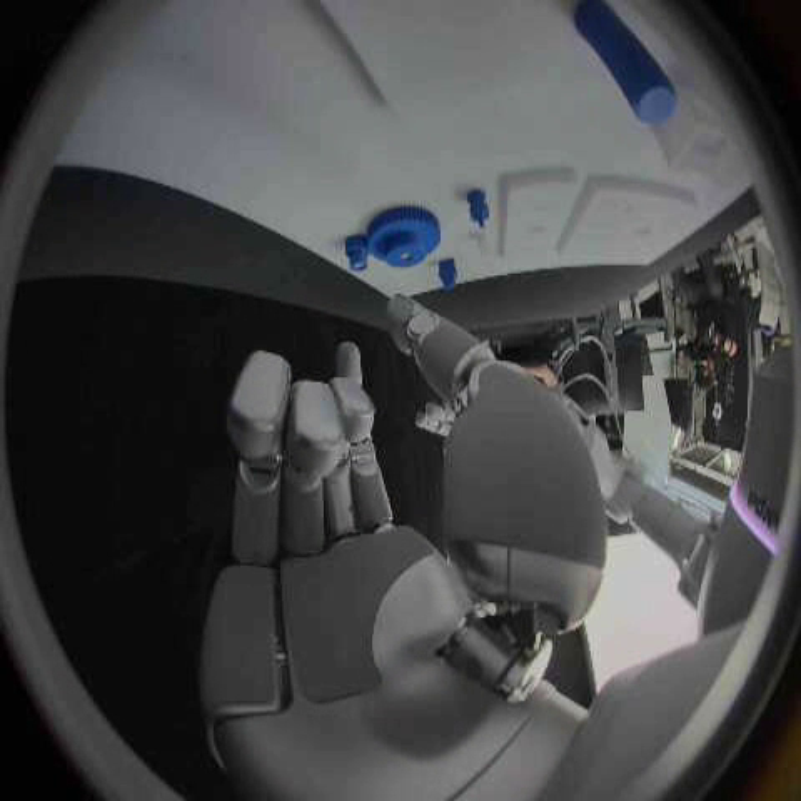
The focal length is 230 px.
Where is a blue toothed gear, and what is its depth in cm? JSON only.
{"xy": [404, 234], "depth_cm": 15.6}
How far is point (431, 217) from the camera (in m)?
0.149
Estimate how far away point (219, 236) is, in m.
0.131
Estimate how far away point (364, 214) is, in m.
0.147
